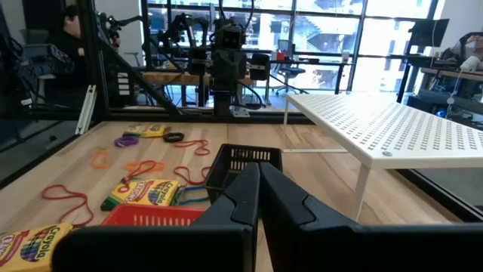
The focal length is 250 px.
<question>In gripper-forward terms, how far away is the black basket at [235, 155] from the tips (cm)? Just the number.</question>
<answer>33.2</answer>
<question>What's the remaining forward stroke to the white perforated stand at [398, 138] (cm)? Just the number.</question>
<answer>18.3</answer>
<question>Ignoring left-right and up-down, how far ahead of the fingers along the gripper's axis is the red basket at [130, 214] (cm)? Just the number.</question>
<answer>14.9</answer>
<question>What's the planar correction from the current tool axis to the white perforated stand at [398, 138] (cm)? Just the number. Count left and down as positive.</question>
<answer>-18.2, 5.3</answer>
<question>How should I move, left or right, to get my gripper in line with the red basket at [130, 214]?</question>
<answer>left</answer>
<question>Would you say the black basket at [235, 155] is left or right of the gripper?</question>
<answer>left</answer>
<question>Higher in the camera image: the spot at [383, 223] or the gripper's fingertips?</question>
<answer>the gripper's fingertips</answer>
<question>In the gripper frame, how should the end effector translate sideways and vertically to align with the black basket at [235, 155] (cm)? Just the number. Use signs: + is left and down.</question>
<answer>2.0, 14.6</answer>
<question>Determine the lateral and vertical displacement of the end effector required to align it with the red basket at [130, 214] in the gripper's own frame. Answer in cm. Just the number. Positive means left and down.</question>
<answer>14.6, 14.0</answer>
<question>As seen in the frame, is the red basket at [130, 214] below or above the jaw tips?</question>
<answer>below</answer>
